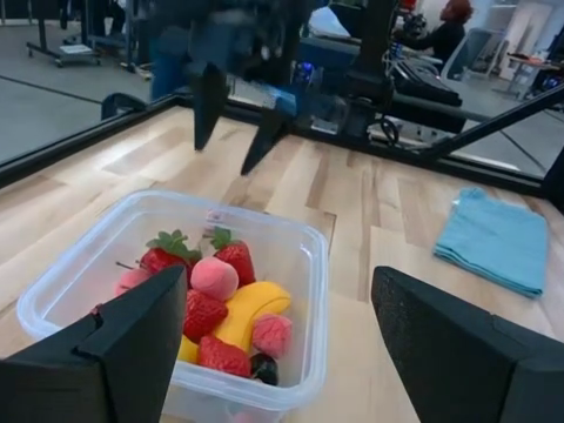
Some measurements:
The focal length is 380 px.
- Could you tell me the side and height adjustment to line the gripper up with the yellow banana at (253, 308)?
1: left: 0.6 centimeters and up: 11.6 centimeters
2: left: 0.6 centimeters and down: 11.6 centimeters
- 2: left: 0.6 centimeters and down: 11.6 centimeters
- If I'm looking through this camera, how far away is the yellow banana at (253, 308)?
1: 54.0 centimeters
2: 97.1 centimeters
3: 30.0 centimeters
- 3: 30.0 centimeters
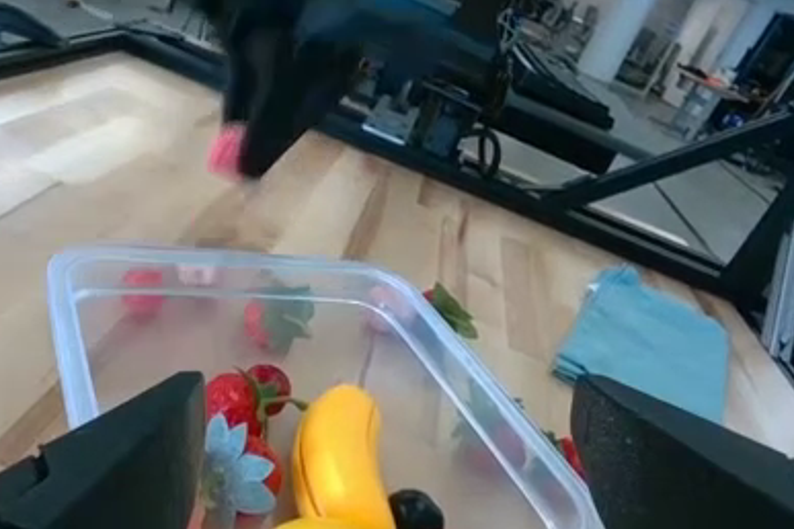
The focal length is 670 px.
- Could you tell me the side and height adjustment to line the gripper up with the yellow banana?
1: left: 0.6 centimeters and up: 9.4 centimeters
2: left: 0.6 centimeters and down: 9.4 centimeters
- 2: left: 0.6 centimeters and down: 9.4 centimeters
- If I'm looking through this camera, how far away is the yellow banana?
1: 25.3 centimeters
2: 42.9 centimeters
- 1: 25.3 centimeters
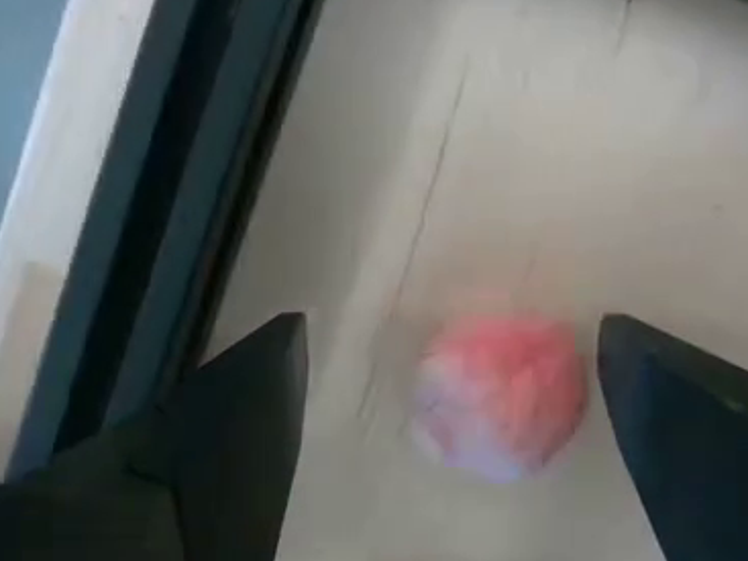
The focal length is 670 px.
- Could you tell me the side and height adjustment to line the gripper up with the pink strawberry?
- Right: 0.5 centimeters and down: 1.0 centimeters.
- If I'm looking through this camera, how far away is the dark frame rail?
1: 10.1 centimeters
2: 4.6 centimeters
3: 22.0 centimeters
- 1: 10.1 centimeters
